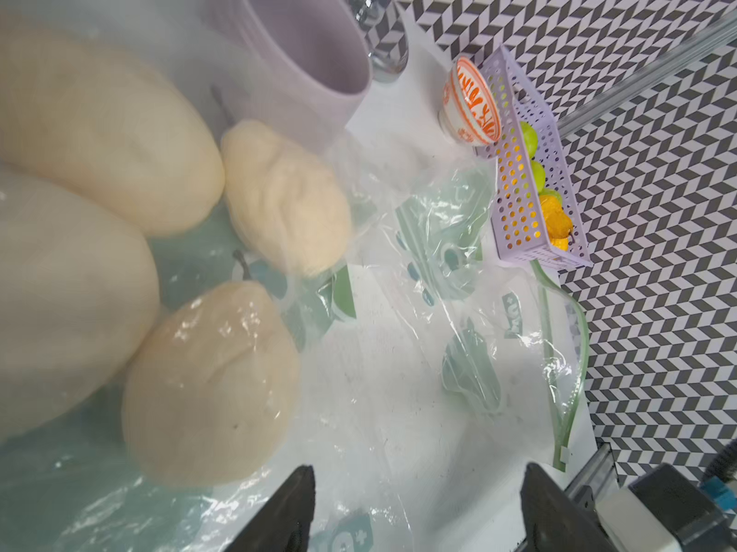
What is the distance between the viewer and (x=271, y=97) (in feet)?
0.62

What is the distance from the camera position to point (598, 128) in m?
0.70

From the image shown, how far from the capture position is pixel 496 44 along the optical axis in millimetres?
556

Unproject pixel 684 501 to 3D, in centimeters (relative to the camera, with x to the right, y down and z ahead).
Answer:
(15.4, 10.3, 12.8)

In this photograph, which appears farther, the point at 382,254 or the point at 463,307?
the point at 463,307

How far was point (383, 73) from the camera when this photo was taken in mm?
379

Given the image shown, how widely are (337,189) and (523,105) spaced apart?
1.883 ft

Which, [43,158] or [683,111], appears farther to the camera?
[683,111]

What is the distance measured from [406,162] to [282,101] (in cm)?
22.4

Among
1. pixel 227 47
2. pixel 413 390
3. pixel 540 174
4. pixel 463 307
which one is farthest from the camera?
pixel 540 174

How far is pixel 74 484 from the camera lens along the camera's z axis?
0.488 ft

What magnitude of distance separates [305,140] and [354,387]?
0.18m

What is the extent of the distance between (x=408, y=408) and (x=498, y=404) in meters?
0.17

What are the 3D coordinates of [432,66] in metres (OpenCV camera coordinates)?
(0.109, -0.319, 0.514)

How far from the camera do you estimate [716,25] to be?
1.797 feet

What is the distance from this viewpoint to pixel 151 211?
152 mm

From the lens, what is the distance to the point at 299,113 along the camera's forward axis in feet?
0.65
